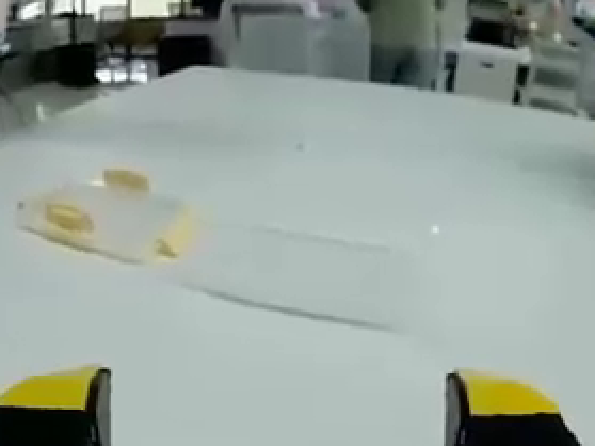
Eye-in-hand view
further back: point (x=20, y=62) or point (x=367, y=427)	Point (x=20, y=62).
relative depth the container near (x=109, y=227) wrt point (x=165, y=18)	-4500 millimeters.
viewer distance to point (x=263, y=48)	1538 millimeters.
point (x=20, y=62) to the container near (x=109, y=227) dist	5573 millimeters.
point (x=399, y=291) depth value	362 millimeters.
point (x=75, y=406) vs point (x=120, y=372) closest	Point (x=75, y=406).
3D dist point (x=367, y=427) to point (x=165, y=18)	5569 millimeters.
